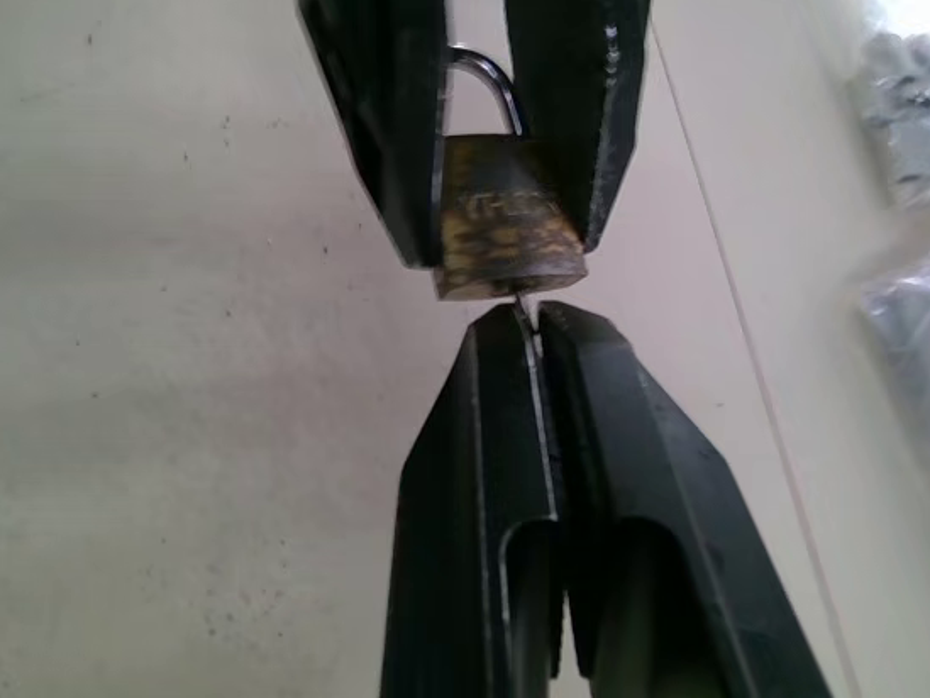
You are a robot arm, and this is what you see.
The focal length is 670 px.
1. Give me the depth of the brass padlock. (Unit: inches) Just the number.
3.7
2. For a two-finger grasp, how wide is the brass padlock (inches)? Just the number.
0.7
